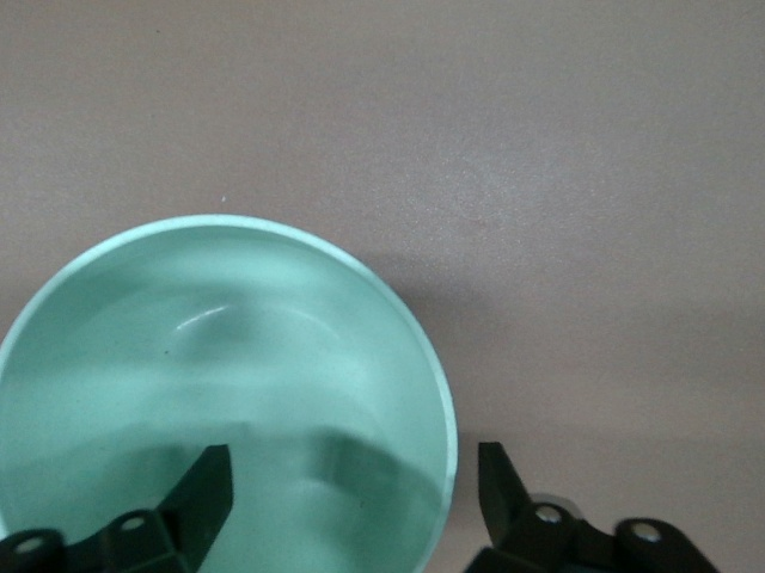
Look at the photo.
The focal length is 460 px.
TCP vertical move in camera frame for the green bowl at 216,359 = Up.
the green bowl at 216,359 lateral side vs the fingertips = Left.
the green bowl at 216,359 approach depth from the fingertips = 1.4 cm.
